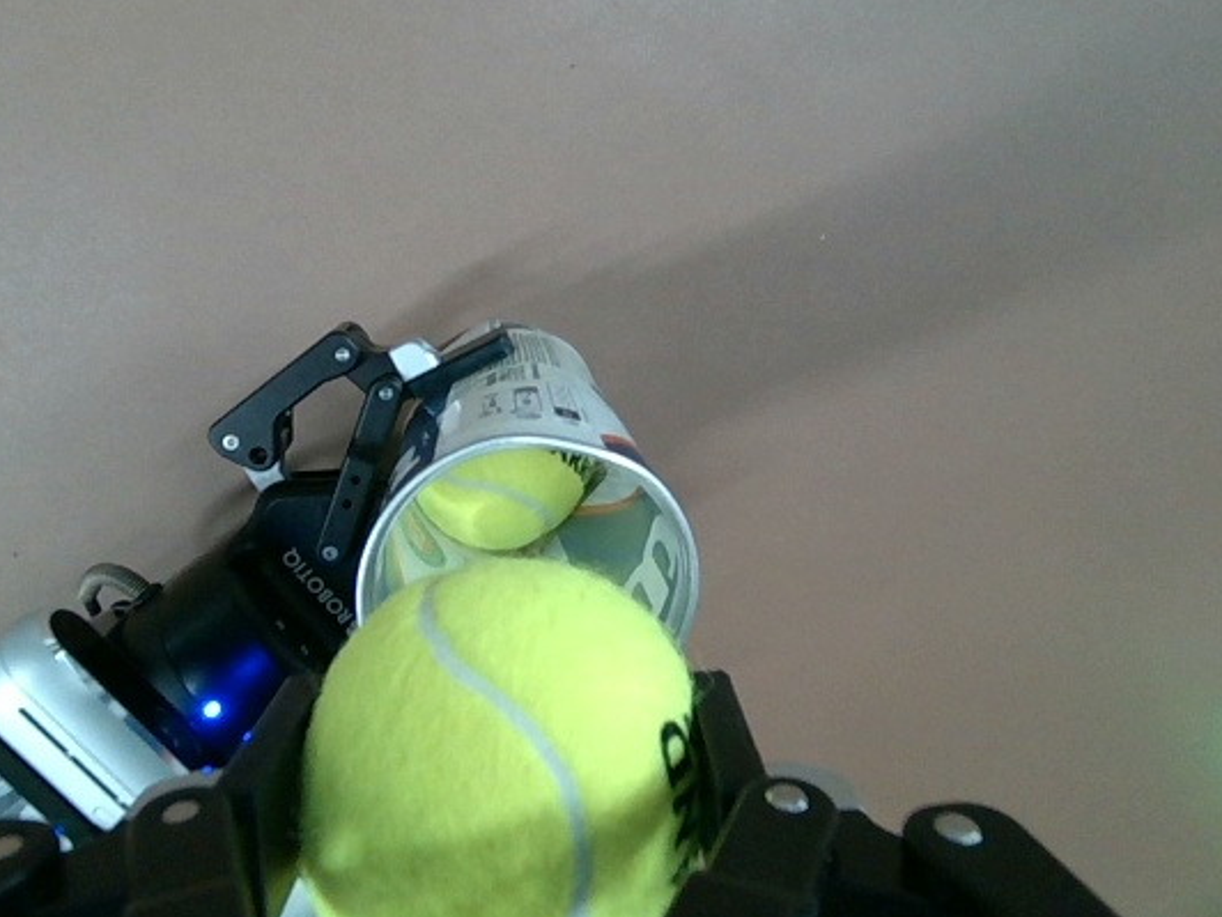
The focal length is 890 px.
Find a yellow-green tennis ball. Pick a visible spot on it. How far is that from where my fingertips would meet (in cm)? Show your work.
Where the fingertips would meet: at (507, 709), depth ≈ 16.4 cm
Yellow-green tennis ball: at (499, 738), depth ≈ 11.9 cm
Ahead = object depth - fingertip depth = 11.9 - 16.4 = -4.5 cm
Right of the fingertips ≈ 0.2 cm
Down from the fingertips ≈ -1.2 cm
Total distance = √(ahead² + right² + down²) = √((-4.5)² + 0.2² + (-1.2)²) = 4.7 cm
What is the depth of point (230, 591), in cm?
25.3
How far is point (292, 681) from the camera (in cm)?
15.2
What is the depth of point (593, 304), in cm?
39.1
